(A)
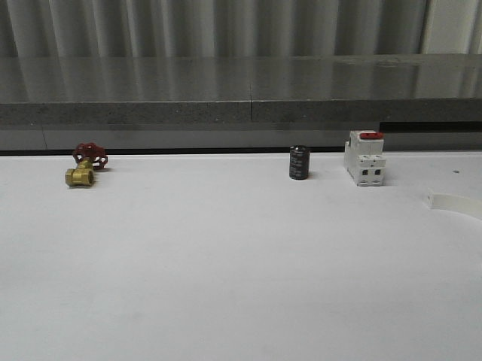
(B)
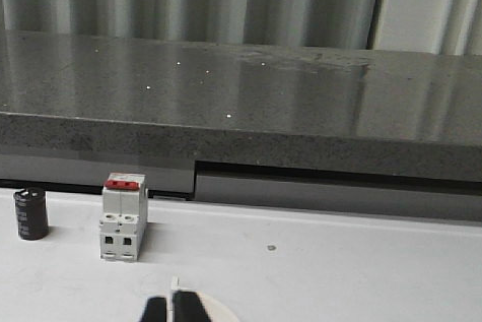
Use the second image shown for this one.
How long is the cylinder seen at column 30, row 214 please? Around 5 cm, longest side.
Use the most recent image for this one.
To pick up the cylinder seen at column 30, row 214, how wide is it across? I'd say 3 cm.
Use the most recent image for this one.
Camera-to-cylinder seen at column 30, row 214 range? I'd say 50 cm.
